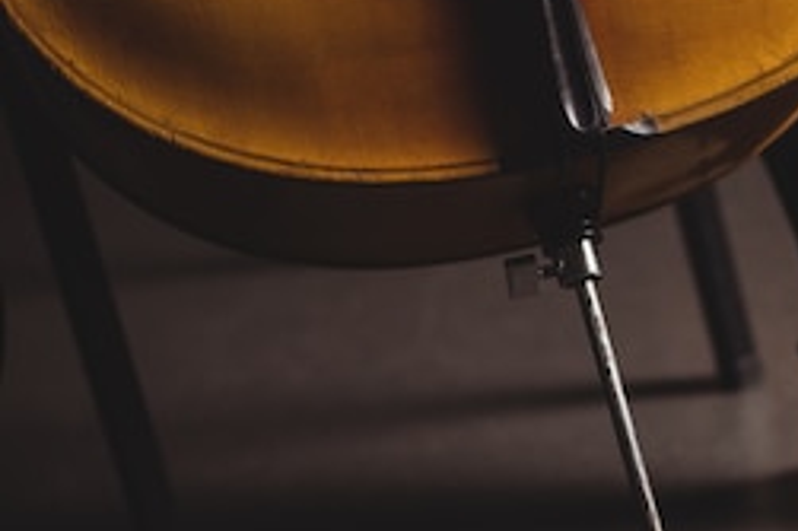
What's the range from the camera to the stool leg at (x=720, y=287)?
A. 13 feet
B. 7 feet
B
